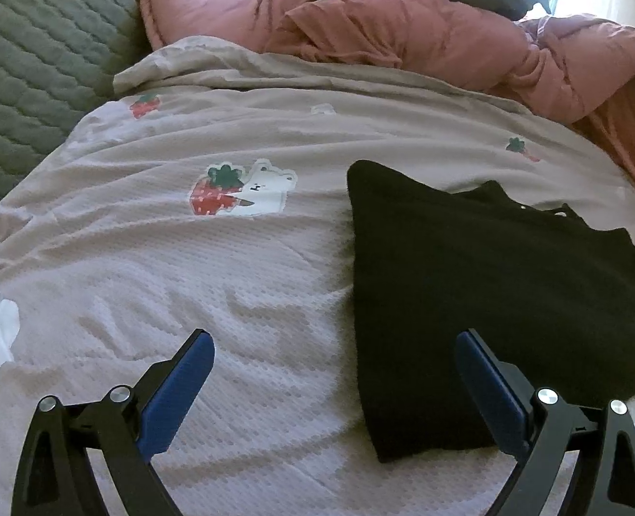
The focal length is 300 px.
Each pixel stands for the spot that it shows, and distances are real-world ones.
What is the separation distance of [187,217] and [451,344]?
21.1cm

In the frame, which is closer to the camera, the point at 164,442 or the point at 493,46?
the point at 164,442

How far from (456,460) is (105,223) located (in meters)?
0.310

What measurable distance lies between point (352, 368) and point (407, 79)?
0.440 m

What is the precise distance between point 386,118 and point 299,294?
0.969 feet

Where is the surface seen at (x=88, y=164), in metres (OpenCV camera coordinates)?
(-0.248, -0.098, 0.238)

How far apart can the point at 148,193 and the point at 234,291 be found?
137 mm

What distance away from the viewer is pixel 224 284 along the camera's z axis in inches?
7.54

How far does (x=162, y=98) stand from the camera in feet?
1.191

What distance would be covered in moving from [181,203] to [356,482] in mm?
238

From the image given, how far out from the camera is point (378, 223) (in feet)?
0.709

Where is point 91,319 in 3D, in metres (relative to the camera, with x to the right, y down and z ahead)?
(-0.159, 0.043, 0.162)

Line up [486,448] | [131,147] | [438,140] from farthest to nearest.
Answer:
[438,140] > [131,147] > [486,448]

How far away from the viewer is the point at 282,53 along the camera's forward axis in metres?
0.409

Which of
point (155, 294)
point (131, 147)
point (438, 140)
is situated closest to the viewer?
point (155, 294)

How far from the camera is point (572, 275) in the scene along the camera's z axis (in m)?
0.204

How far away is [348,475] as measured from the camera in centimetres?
11.9

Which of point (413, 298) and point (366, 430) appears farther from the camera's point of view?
point (413, 298)

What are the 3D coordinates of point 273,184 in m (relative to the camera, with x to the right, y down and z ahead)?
(-0.040, -0.065, 0.260)

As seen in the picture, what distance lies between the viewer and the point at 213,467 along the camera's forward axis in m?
0.111

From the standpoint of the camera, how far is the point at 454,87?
0.394 metres

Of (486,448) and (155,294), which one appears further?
(155,294)

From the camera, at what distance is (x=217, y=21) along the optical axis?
0.406m
